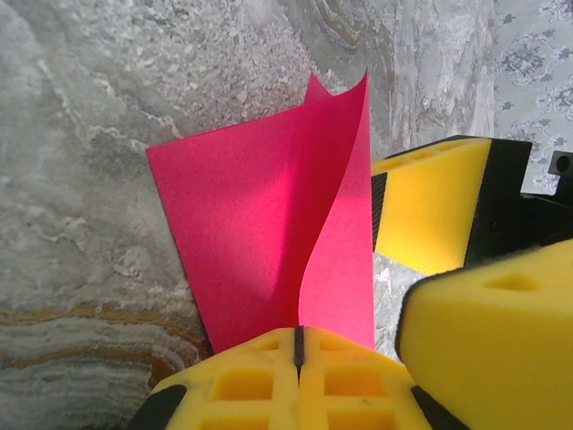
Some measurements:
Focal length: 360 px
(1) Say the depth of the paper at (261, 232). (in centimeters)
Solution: The paper at (261, 232) sits about 9.1 cm away.
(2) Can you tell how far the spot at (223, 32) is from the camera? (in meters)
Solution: Around 0.085 m.
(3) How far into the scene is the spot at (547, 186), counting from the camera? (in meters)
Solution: Somewhere near 0.515 m.
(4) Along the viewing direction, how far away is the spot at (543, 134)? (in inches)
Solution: Roughly 19.7 in.
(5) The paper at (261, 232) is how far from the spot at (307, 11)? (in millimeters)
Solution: Straight line: 74 mm.
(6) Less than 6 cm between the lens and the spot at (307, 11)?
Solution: Nope.
